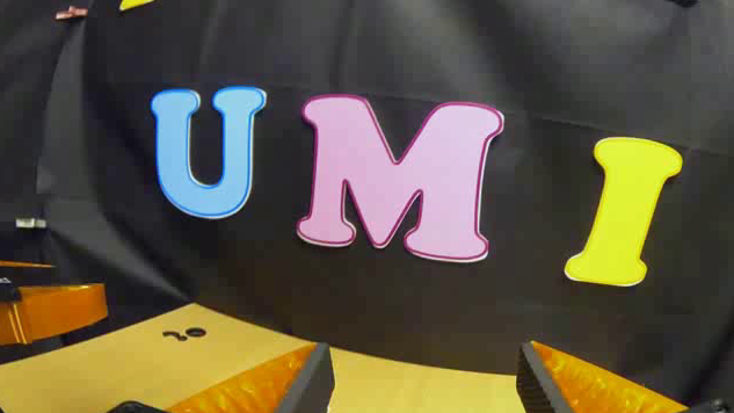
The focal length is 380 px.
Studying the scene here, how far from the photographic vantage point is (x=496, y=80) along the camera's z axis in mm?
573

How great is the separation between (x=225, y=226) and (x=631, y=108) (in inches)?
34.00

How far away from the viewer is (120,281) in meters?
0.947

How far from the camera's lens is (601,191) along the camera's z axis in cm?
55.0

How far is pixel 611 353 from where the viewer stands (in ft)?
1.978

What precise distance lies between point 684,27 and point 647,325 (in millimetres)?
681

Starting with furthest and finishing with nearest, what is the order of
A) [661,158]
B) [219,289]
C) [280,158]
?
1. [219,289]
2. [280,158]
3. [661,158]

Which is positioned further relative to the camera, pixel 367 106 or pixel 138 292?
pixel 138 292

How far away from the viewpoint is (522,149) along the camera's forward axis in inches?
22.88

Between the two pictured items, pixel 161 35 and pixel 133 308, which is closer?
pixel 161 35

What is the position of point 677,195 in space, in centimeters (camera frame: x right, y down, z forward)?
(55.1, -1.3, 49.9)

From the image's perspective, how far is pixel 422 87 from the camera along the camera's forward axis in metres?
0.607

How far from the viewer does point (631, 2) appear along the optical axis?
45.6cm

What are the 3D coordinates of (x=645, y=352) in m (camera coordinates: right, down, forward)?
(0.569, 0.369, 0.574)

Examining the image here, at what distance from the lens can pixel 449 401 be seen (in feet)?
1.984

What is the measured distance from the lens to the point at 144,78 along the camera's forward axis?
77.2 centimetres

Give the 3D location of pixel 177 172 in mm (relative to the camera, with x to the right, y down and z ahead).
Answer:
(-447, -83, 795)

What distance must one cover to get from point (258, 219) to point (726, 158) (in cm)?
95.6

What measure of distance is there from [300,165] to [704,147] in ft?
2.528

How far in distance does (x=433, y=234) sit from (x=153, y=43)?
84.6 cm

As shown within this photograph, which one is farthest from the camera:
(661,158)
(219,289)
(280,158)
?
(219,289)

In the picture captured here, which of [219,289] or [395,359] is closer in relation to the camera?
[395,359]

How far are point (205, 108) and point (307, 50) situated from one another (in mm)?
271
